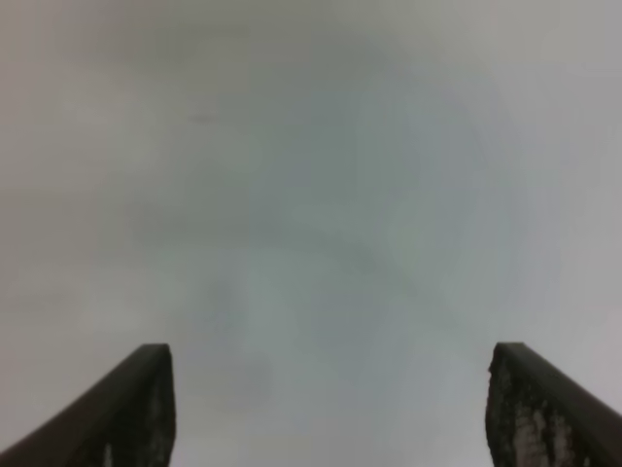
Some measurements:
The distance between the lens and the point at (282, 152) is 29.3 centimetres.
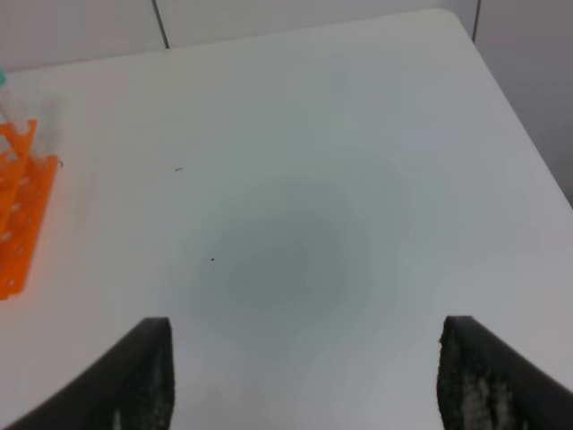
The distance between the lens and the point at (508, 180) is 48.1 centimetres.
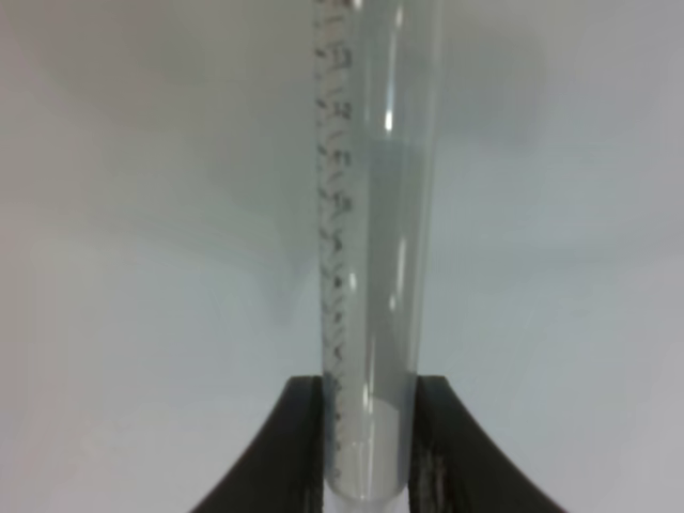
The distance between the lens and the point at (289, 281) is 17.0 centimetres.
